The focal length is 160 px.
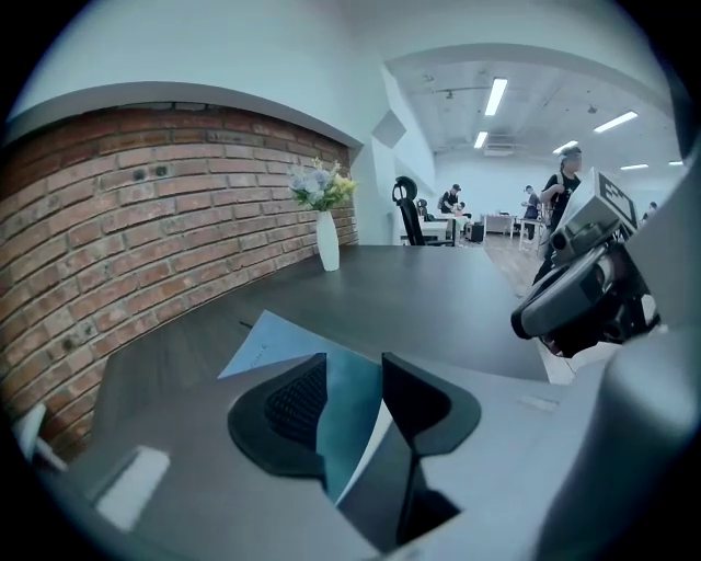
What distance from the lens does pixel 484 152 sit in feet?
11.38

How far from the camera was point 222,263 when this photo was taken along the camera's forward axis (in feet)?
1.56

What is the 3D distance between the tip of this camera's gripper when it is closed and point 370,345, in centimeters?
14.4

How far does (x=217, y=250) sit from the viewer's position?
45.5 cm

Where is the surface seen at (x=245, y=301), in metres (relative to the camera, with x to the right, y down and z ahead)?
(-0.302, 0.068, 0.418)

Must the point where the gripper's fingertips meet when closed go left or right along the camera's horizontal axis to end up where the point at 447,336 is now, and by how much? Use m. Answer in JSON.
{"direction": "right", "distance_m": 0.142}

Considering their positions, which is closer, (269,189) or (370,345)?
(370,345)

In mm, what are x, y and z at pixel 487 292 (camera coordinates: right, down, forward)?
(325, 34, 334)

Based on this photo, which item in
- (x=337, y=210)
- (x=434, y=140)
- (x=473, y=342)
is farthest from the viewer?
(x=434, y=140)

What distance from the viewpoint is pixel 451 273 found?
0.46 meters

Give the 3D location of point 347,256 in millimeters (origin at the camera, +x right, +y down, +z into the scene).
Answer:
(-23, -96, 751)

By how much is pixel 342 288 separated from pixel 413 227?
68.5 centimetres

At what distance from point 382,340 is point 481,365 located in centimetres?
14.8

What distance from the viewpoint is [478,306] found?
0.955 ft

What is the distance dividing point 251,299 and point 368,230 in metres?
0.92

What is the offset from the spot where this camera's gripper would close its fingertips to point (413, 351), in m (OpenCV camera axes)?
(0.080, 0.053, 0.111)

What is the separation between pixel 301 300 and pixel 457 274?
0.45 metres

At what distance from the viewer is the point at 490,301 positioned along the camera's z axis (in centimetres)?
29.6

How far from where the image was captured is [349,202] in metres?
1.07

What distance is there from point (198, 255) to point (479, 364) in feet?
2.35

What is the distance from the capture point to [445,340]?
22.9cm

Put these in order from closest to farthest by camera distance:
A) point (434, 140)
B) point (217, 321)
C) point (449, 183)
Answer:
1. point (217, 321)
2. point (434, 140)
3. point (449, 183)

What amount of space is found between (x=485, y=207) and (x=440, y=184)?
5.175ft

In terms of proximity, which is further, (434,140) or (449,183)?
(449,183)

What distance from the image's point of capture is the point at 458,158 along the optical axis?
3933 mm

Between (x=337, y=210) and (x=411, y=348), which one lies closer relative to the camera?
(x=411, y=348)

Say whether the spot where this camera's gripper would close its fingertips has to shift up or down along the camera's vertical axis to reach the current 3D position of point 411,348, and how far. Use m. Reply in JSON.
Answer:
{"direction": "down", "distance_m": 0.051}
